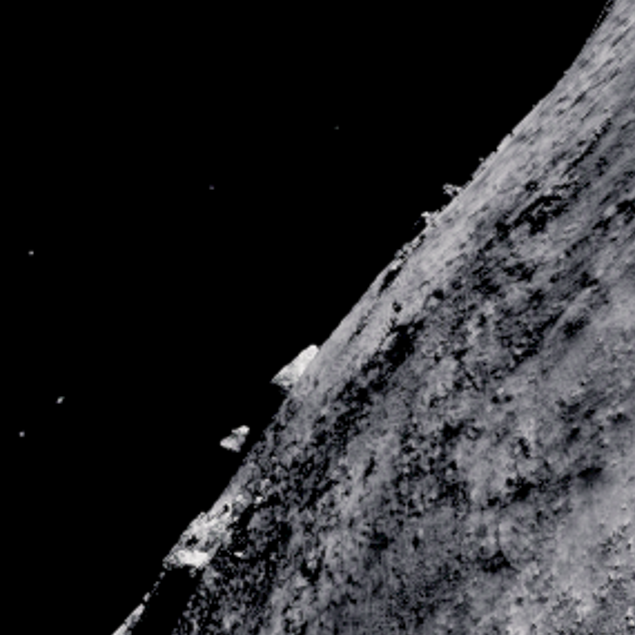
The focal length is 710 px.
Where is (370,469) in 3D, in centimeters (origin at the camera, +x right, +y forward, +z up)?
(177, 2198, -427)

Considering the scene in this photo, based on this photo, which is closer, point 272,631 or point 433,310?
point 272,631

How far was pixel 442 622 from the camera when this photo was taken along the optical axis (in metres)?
11.0

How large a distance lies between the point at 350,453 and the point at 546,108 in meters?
19.3

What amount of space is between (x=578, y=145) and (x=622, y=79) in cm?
249

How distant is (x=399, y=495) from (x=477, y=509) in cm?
522

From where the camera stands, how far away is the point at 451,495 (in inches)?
536

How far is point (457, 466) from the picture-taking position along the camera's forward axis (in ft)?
46.7

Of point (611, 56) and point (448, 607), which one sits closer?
point (448, 607)

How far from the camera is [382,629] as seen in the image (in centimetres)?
1341

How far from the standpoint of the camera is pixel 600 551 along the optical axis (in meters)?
7.12

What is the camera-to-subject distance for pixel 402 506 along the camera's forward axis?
1633 cm

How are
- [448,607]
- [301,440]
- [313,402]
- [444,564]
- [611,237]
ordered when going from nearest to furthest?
[448,607]
[444,564]
[611,237]
[301,440]
[313,402]

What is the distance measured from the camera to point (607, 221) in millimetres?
13868

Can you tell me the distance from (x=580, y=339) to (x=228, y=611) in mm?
26457

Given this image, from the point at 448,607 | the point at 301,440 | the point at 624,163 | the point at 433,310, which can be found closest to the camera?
the point at 448,607

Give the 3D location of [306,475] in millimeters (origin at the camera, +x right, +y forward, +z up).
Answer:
(-111, 34991, -6920)

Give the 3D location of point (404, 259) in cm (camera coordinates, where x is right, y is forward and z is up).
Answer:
(620, 4907, 413)

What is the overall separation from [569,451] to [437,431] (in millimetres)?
7613

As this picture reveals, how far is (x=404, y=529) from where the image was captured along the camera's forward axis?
15.2m

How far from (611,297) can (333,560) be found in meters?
11.8

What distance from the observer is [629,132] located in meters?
16.0

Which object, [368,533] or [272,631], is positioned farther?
[272,631]
